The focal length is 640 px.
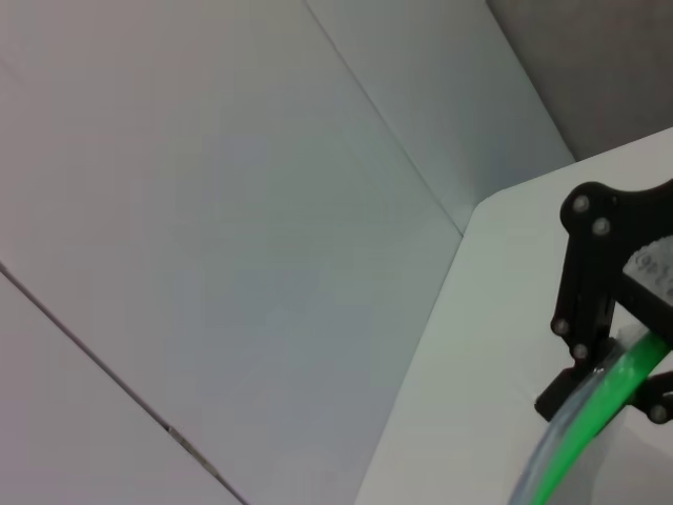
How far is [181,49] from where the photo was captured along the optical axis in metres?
0.442

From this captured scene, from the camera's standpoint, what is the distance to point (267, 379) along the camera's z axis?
1.515 ft

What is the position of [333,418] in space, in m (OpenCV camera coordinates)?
(0.003, 0.127, 0.500)

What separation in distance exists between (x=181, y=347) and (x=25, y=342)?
9.5 centimetres

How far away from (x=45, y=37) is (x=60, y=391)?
20.9 centimetres

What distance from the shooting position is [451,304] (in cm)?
56.5

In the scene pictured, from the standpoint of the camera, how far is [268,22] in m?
0.497

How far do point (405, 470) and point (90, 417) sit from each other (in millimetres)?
220

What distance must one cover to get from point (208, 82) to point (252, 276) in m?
0.140

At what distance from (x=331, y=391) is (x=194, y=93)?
246 millimetres

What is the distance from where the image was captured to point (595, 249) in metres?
0.125

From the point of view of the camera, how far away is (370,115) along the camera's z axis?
22.28 inches

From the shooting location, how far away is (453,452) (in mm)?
431

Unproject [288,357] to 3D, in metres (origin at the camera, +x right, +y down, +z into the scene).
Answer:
(-0.030, 0.076, 0.477)

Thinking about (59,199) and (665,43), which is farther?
(665,43)

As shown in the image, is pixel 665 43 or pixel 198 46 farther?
pixel 665 43

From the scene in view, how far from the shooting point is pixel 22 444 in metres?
0.347

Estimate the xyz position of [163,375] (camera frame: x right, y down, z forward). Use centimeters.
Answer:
(-10.5, 7.6, 40.5)

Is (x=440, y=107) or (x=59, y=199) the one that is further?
(x=440, y=107)

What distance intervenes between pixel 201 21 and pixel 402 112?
8.36 inches

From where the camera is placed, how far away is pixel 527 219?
1.797 feet
